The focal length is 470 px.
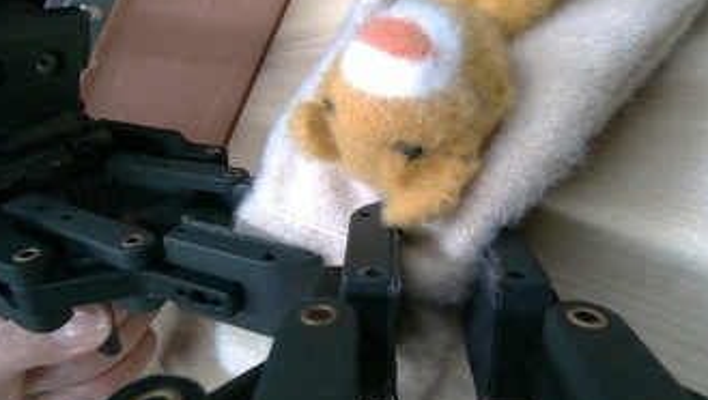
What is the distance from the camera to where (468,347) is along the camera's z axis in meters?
0.086

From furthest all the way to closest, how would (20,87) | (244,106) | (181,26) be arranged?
(244,106), (181,26), (20,87)

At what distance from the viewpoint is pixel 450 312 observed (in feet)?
0.297

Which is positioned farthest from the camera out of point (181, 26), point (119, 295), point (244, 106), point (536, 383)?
point (244, 106)

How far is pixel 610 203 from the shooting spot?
0.101 meters

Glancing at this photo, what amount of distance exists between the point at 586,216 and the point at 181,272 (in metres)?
0.098

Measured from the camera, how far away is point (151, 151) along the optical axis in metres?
0.177

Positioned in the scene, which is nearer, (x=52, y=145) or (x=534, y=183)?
(x=534, y=183)

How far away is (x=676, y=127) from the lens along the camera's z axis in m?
0.096

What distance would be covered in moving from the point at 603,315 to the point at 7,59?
0.554 feet

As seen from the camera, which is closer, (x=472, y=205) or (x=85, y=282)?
(x=472, y=205)

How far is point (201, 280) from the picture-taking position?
4.40 inches

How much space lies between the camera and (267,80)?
0.833 ft

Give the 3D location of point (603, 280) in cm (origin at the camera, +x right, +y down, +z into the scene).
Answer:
(5.3, 1.7, 9.6)

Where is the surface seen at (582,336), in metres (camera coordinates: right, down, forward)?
(0.030, 0.018, 0.060)

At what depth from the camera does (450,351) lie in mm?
92

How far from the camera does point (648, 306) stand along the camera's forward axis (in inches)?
3.49

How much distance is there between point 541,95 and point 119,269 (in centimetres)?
10.4

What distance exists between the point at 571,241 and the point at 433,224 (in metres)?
0.039

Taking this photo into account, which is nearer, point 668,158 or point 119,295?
point 668,158

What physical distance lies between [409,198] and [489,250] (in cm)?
1.7

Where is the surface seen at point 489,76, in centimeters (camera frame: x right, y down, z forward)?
(2.3, -2.1, 8.0)

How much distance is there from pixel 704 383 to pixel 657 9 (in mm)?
66
